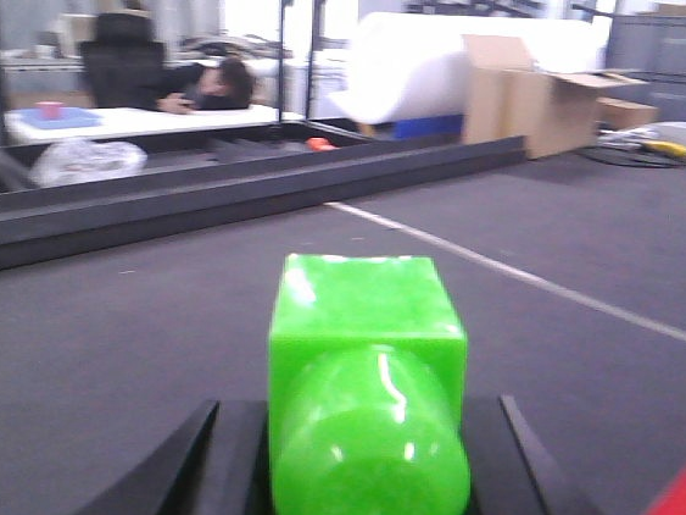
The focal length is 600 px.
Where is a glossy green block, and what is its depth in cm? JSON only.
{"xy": [368, 367], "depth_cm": 9.5}
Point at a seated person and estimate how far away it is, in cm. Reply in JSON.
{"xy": [222, 84], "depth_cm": 262.7}
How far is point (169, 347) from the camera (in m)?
0.71
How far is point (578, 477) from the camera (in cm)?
54.0
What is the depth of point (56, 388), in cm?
62.4
